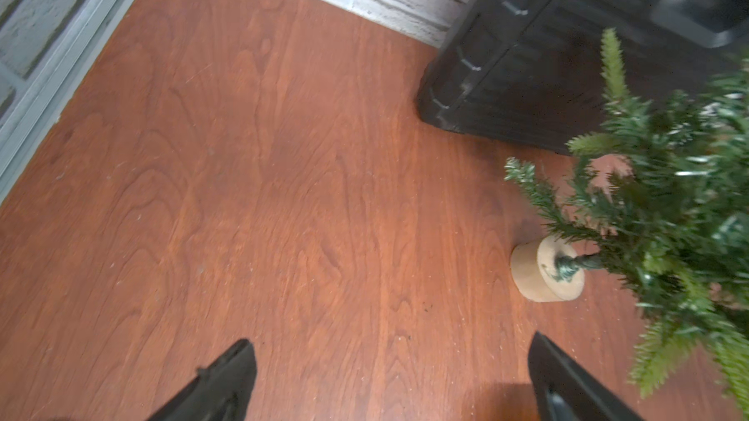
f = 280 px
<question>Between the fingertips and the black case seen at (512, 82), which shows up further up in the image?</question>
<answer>the black case seen at (512, 82)</answer>
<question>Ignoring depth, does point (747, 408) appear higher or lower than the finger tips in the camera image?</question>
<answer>lower</answer>
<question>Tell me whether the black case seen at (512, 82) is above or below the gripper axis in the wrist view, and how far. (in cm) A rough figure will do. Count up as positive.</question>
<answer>4</answer>
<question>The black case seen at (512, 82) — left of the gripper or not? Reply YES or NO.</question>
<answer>NO</answer>
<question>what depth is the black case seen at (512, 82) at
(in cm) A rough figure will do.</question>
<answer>32</answer>
